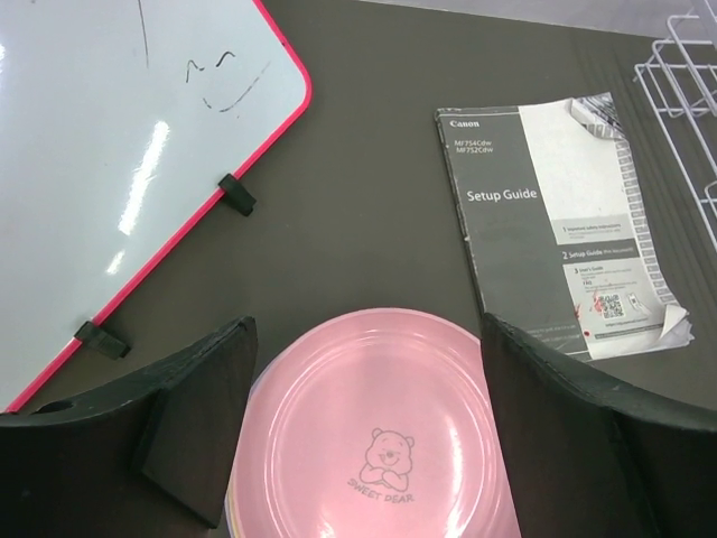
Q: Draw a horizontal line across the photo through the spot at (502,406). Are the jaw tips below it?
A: No.
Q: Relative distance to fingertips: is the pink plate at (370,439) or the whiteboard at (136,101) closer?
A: The pink plate.
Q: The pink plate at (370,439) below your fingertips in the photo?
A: Yes.
